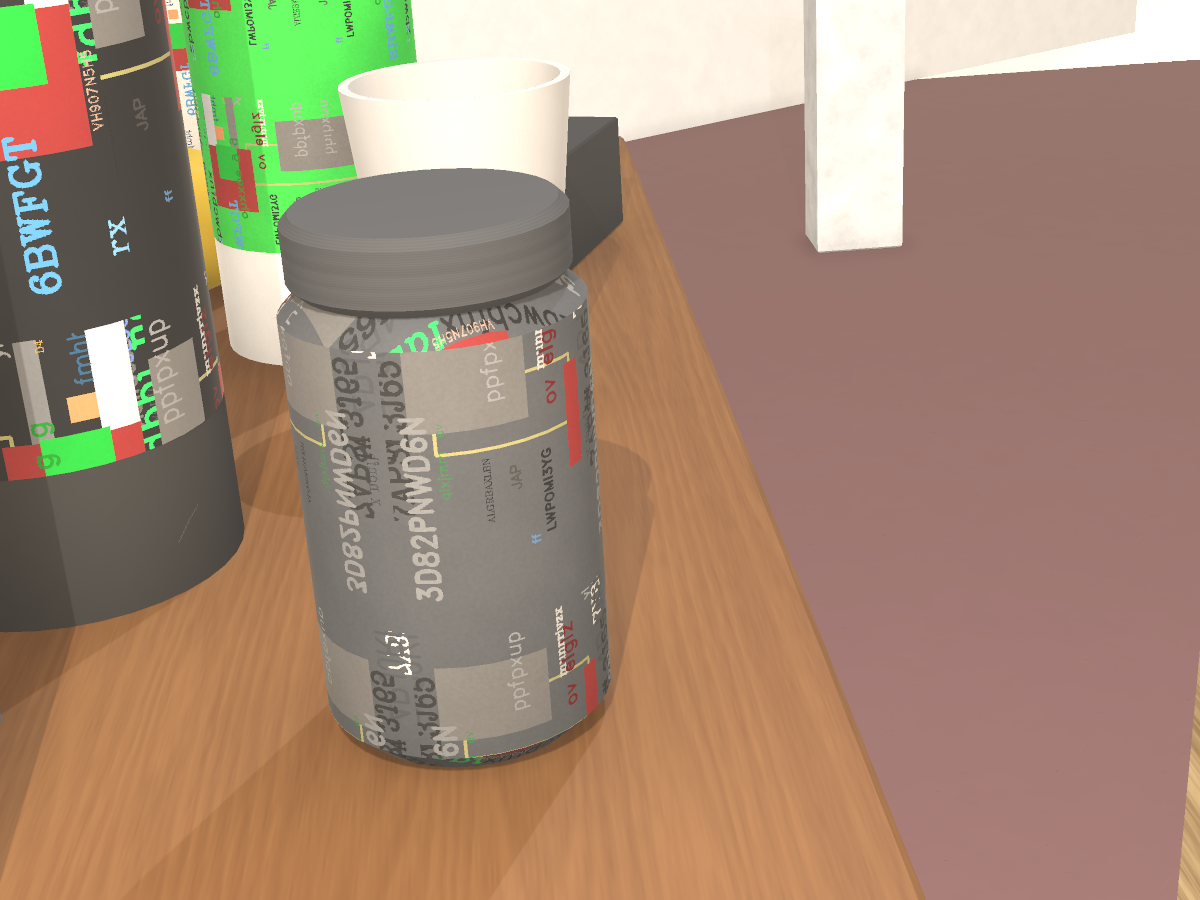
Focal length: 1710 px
The camera sees the jar at 447,460 at a depth of 31.6 cm.
The camera sees the spot at pixel 553,204 at a depth of 32.1 cm.
The camera sees the spot at pixel 541,262 at a depth of 31.6 cm.
The camera sees the spot at pixel 825,602 at a depth of 211.0 cm.
The camera sees the spot at pixel 608,339 at a depth of 59.0 cm.
The camera sees the spot at pixel 465,548 at a depth of 32.4 cm.
Straight-line distance, the spot at pixel 52,102 to the spot at pixel 553,204: 12.7 cm.
